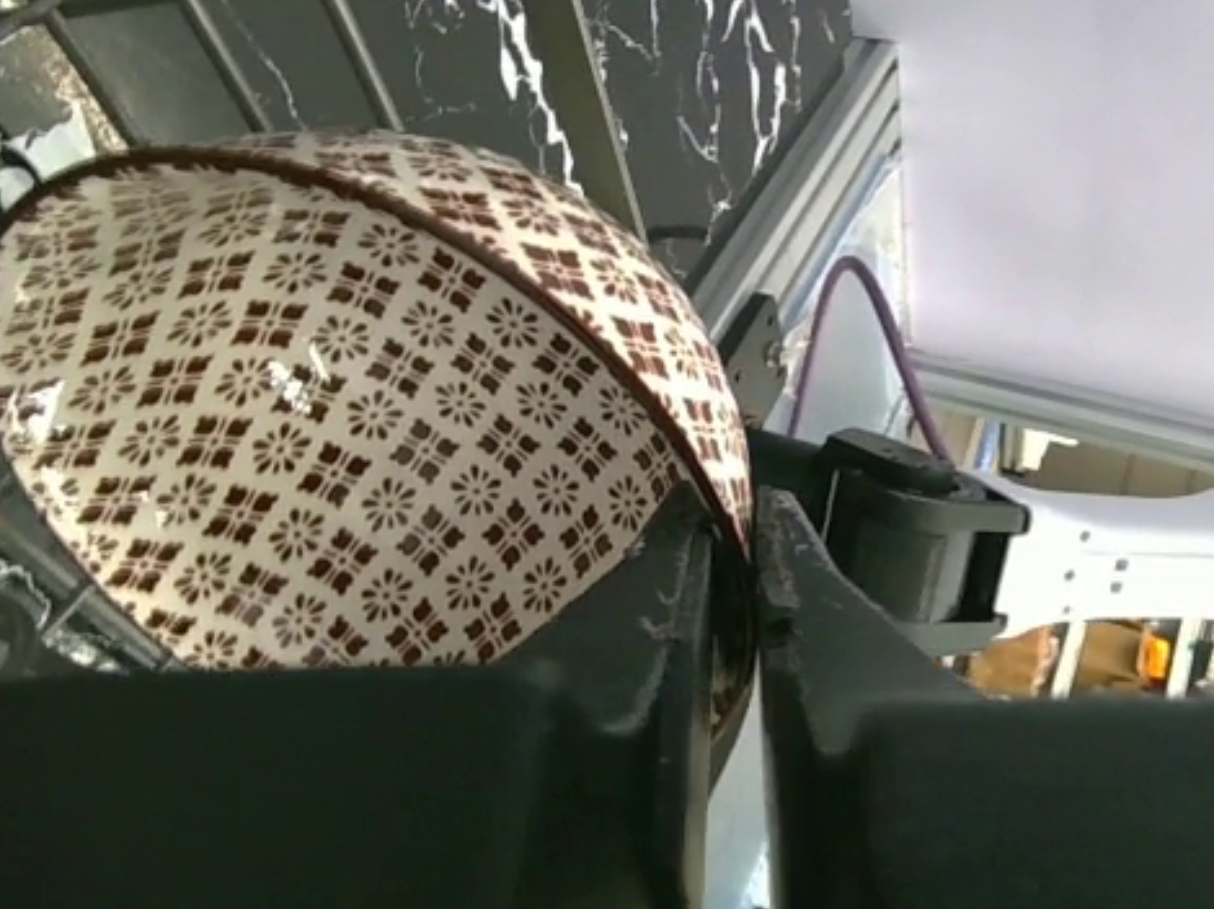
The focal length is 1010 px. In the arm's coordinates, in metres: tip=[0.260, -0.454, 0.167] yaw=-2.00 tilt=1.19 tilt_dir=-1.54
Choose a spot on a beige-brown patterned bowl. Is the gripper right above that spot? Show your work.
Beige-brown patterned bowl: pixel (349, 396)
Spot straight below the gripper: (338, 391)
Offset right in the picture ~ 0.002 m
Offset up in the picture ~ -0.002 m
Picture right, in the arm's axes = (cos(yaw), sin(yaw)) = (cos(-2.00), sin(-2.00)) = (-0.416, -0.909)
Picture up, in the arm's axes = (-sin(yaw), cos(yaw)) = (0.909, -0.416)
Move = offset right * picture right + offset up * picture up = 0.002 * (-0.416, -0.909) + (-0.002) * (0.909, -0.416) = (-0.003, -0.001) m
New position = tip + move = (0.260, -0.454) + (-0.003, -0.001) = (0.257, -0.455) m
Distance to move = sqrt((-0.003)**2 + (-0.001)**2) = 0.003 m
Lined up (within 0.02 m)? 0.003 < 0.02, so yes
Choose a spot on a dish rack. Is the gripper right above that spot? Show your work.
Dish rack: pixel (58, 626)
Spot straight below the gripper: (338, 391)
Offset right in the picture ~ -0.021 m
Offset up in the picture ~ -0.063 m
Picture right, in the arm's axes = (cos(yaw), sin(yaw)) = (cos(-2.00), sin(-2.00)) = (-0.416, -0.909)
Picture up, in the arm's axes = (-sin(yaw), cos(yaw)) = (0.909, -0.416)
Move = offset right * picture right + offset up * picture up = -0.021 * (-0.416, -0.909) + (-0.063) * (0.909, -0.416) = (-0.049, 0.045) m
New position = tip + move = (0.260, -0.454) + (-0.049, 0.045) = (0.211, -0.409) m
Distance to move = sqrt((-0.049)**2 + 0.045**2) = 0.067 m
Lined up (within 0.02 m)? 0.067 >= 0.02, so no
